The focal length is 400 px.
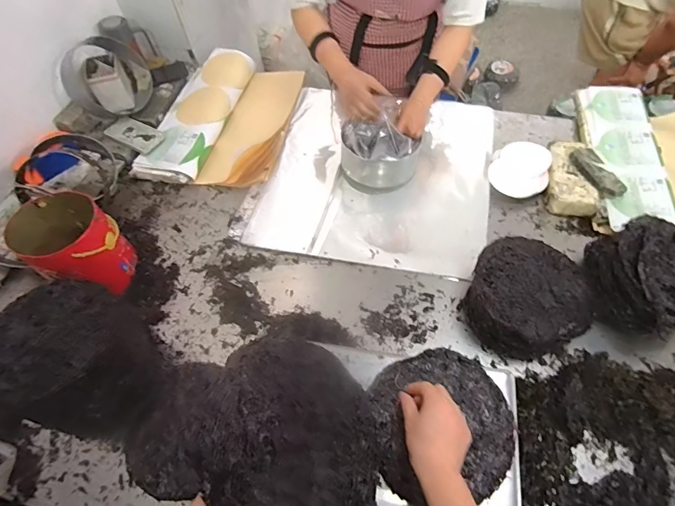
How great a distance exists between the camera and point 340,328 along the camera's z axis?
823mm

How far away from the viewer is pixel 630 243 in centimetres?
70.9

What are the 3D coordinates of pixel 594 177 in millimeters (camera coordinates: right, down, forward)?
(595, -175, 905)

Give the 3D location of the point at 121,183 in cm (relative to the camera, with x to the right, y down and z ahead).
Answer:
(-55.9, -18.2, 107.6)

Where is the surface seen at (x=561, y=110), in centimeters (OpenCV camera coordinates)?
(109.0, -69.5, 190.6)

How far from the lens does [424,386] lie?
0.52 m

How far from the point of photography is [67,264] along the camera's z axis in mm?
765

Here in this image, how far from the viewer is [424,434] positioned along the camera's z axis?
1.509ft

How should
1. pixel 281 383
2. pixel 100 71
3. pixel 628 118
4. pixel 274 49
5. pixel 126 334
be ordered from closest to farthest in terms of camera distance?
1. pixel 281 383
2. pixel 126 334
3. pixel 628 118
4. pixel 100 71
5. pixel 274 49

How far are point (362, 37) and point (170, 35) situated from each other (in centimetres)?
67.7

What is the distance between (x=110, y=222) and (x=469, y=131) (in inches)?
37.23

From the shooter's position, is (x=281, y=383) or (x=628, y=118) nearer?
(x=281, y=383)

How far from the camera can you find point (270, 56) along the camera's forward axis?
67.98 inches

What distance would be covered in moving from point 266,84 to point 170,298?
28.37 inches

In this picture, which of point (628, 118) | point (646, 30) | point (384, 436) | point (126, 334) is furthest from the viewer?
point (646, 30)

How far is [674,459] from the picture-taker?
645 mm

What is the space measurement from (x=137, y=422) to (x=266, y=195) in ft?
1.85

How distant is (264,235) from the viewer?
37.44 inches

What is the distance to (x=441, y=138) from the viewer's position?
3.942 feet

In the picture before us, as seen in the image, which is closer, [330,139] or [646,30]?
[330,139]

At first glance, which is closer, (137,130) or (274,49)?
(137,130)

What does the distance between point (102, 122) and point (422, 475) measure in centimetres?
117.1

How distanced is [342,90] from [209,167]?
426 millimetres
